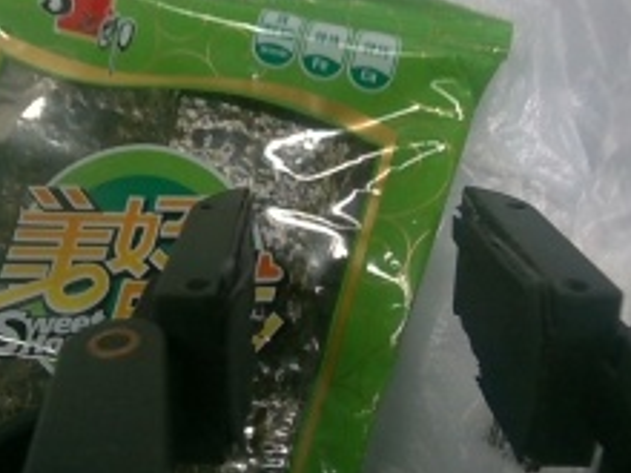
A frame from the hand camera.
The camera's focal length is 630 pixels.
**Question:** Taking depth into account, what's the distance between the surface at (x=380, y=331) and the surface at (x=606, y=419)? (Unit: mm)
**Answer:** The 3D distance between the surface at (x=380, y=331) and the surface at (x=606, y=419) comes to 54 millimeters.

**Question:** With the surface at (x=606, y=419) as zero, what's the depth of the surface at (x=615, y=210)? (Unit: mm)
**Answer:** Behind the surface at (x=606, y=419), at a greater camera distance, sits the surface at (x=615, y=210), by 62 millimeters.

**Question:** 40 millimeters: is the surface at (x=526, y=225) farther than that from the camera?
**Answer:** Yes.

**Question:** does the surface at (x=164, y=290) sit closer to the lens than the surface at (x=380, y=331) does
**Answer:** Yes.

